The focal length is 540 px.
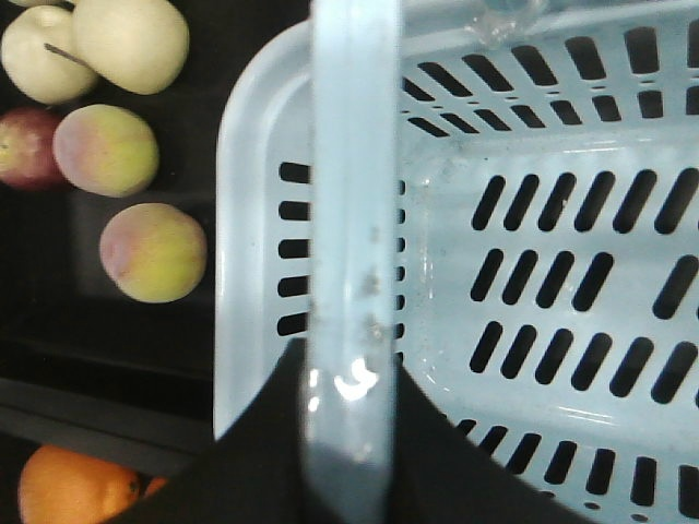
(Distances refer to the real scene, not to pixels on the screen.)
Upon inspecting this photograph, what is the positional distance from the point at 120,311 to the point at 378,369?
47.3cm

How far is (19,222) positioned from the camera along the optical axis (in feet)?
1.81

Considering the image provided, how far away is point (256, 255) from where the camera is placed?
8.72 inches

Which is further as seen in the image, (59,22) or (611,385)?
(59,22)

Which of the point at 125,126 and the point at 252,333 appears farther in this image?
the point at 125,126

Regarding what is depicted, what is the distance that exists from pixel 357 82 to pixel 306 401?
0.05m

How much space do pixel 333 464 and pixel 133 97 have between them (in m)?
0.46

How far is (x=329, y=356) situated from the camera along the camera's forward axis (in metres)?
0.08

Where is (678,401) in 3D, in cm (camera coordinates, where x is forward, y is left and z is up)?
(25.8, -16.0, -7.6)

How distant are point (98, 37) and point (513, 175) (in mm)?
299

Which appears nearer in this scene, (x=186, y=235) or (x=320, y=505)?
(x=320, y=505)

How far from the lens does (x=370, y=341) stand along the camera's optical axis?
7.7 cm

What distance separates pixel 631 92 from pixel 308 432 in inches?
7.62

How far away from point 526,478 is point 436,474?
0.23 m

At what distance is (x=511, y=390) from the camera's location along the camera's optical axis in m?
0.29

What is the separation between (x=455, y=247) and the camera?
0.995 ft

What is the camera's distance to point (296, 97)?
9.08 inches

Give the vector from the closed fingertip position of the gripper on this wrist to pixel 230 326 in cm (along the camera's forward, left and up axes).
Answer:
(9.4, 4.3, -0.5)

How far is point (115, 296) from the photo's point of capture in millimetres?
509

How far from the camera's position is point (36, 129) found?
0.46m

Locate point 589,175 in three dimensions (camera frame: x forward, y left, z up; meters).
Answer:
(0.275, -0.126, 0.032)

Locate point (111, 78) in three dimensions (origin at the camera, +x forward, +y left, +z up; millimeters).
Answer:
(406, 170, 121)

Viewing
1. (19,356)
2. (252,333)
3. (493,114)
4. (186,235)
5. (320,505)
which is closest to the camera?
(320,505)

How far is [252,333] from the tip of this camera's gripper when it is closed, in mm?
105

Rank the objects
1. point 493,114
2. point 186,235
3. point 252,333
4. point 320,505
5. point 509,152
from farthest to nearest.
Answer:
point 186,235 → point 509,152 → point 493,114 → point 252,333 → point 320,505

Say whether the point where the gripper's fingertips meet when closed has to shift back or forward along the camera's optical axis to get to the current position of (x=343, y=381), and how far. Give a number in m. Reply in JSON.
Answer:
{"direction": "back", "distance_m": 0.043}

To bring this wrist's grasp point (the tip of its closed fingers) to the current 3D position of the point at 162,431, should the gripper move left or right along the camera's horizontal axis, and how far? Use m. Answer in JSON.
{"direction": "left", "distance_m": 0.128}
